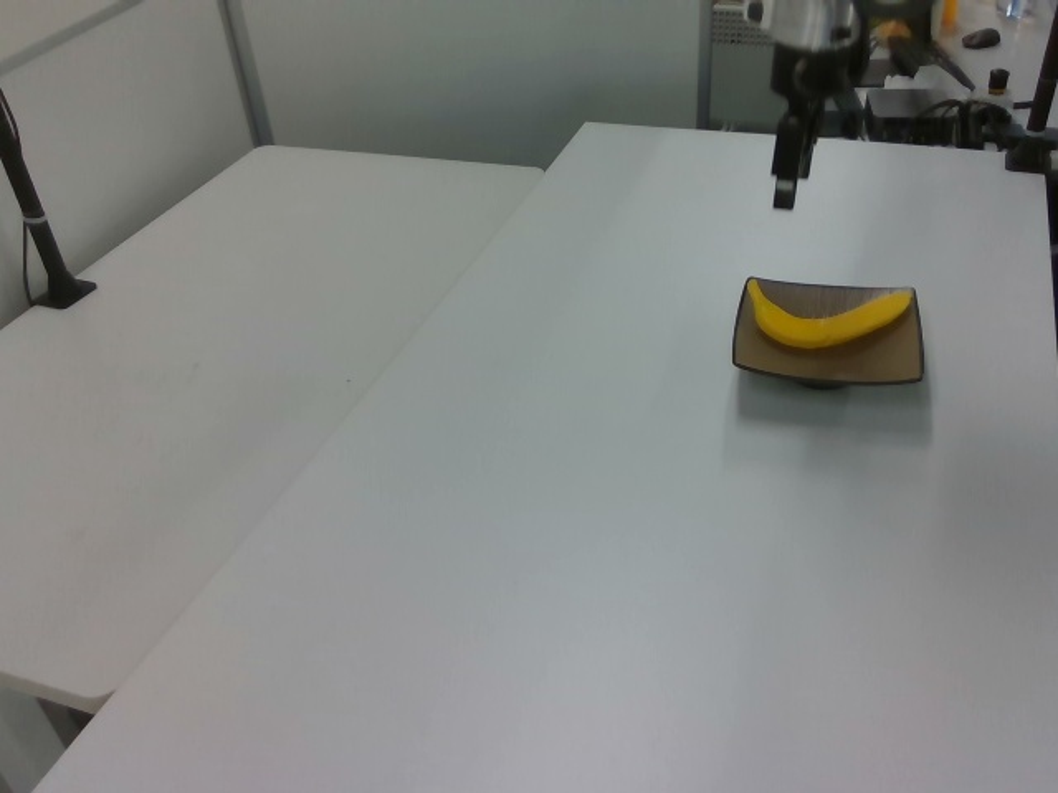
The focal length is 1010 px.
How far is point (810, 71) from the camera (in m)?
1.013
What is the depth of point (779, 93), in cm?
104.3
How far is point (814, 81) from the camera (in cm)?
101.7
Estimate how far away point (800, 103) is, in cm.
103.2
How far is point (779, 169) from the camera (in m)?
1.044
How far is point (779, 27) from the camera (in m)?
1.007
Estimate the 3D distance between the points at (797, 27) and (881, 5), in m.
0.130
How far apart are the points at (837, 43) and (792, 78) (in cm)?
5.4
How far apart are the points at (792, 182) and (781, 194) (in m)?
0.018
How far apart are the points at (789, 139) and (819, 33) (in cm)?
10.3
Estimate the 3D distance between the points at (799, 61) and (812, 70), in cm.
1.6
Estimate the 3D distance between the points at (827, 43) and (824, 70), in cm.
2.9
